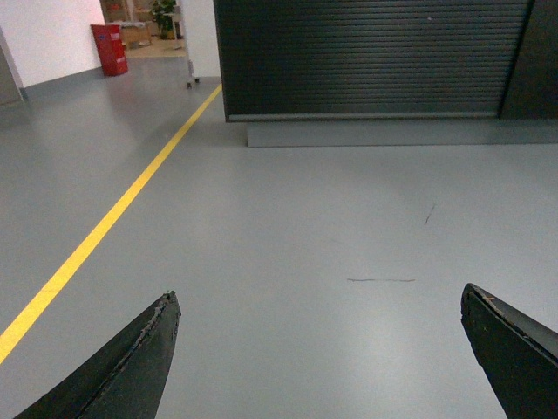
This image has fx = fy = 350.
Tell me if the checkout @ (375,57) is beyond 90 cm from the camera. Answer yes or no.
Yes.
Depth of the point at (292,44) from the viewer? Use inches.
62.3 in.
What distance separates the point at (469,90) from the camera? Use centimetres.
166.7 cm.
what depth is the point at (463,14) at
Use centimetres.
151.4 cm.
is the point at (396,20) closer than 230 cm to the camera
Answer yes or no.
Yes.
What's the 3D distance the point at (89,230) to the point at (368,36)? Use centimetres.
139.5 cm.
